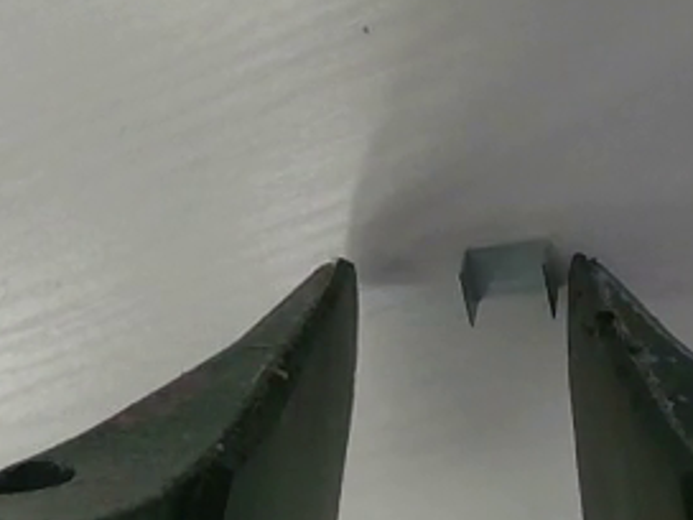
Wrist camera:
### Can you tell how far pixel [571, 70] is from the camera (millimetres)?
about 132 millimeters

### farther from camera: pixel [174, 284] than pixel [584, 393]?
yes

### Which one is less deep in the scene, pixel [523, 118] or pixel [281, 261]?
pixel [523, 118]

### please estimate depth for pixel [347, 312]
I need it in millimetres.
about 135 millimeters

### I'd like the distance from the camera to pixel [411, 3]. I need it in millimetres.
about 133 millimeters

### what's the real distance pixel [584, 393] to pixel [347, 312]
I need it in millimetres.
about 33 millimeters

